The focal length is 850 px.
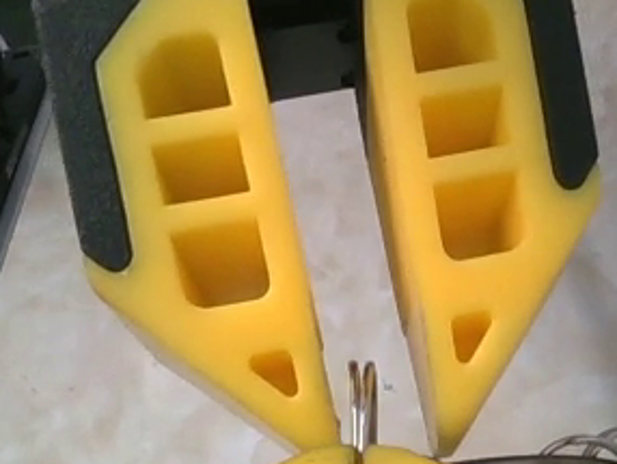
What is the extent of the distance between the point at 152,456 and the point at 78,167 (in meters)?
0.24

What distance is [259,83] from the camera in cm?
10.6

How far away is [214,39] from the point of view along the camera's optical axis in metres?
0.11

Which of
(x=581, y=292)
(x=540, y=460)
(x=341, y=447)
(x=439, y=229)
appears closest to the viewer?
(x=341, y=447)

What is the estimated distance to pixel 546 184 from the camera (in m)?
0.11

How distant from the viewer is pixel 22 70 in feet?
1.72

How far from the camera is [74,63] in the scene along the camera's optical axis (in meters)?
0.11

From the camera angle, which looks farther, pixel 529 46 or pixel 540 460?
pixel 540 460

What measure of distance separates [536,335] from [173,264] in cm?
24.9

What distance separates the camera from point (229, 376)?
104 millimetres

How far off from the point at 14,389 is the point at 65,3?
0.28 metres

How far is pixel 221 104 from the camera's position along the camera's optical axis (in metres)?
0.12

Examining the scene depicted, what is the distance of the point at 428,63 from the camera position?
0.12 metres

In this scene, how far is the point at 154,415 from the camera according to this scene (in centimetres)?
33.6

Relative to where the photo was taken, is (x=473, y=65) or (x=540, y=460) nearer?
(x=473, y=65)

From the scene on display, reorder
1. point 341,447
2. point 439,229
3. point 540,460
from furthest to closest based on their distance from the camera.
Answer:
point 540,460 > point 439,229 > point 341,447

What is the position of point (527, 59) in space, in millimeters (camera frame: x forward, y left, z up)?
(106, -28, 22)

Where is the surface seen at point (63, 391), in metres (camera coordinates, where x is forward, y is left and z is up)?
(0.352, 0.098, -0.064)

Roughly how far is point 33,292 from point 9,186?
84mm

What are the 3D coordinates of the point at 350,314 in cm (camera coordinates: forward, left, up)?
(35.3, -1.8, -3.3)

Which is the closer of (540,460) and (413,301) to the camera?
(413,301)

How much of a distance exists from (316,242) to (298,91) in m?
0.22
